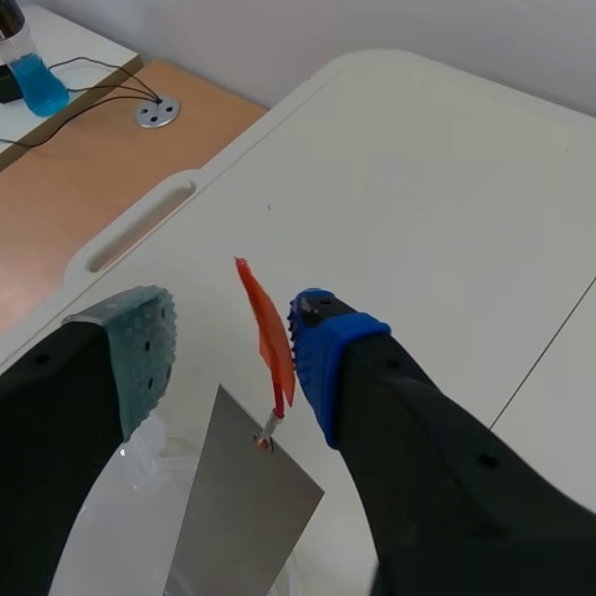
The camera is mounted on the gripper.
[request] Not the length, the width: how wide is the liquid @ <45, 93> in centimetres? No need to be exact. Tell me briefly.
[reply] Roughly 6 cm.
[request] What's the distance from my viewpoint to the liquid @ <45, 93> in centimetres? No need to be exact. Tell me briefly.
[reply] Estimated at 80 cm.
